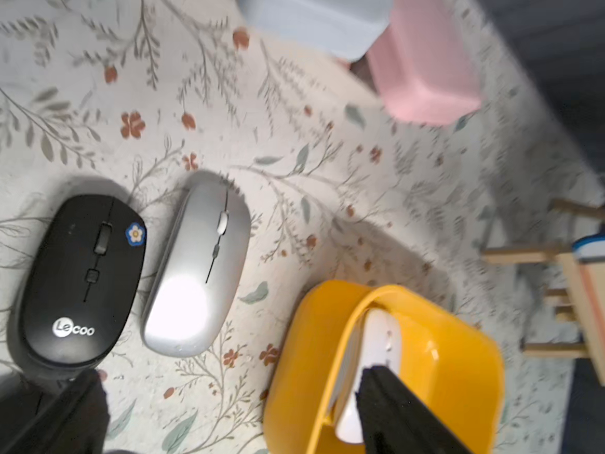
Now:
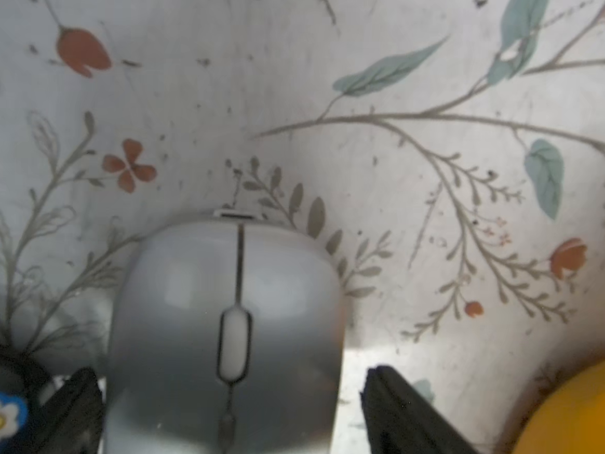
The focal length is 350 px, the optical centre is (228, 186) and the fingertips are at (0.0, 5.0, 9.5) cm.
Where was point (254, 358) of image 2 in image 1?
[228, 229]
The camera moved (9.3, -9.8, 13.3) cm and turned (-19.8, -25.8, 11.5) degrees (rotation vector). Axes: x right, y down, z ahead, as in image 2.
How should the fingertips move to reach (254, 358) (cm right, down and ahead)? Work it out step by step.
Same point in image 1: (228, 229)
Lens distortion: small
Corrected for the turn = (228, 229) rotated by (19.8, 25.8, -11.5) degrees = (396, 84)
Parallax in y = 84 − 358 = -274 px
Pixels from centre = 84 − 186 = -102 px
Depth = (focal length × move down − pixels from centre × move ahead) ÷ parallax = (350 × (-9.8) − (-102) × 13.3) ÷ (-274) = (-3430 − (-1356.6)) ÷ (-274) = -2073.4 ÷ (-274) = 7.6 cm
Right of the camera ≈ 0.5 cm
Down from the camera ≈ 3.5 cm
From the fingertips = (right, down, depth) − fingertips = (0.5, 3.5, 7.6) − (0.0, 5.0, 9.5) = (0.5, -1.5, -1.9) cm
Would the fingertips close on that exact spot? no
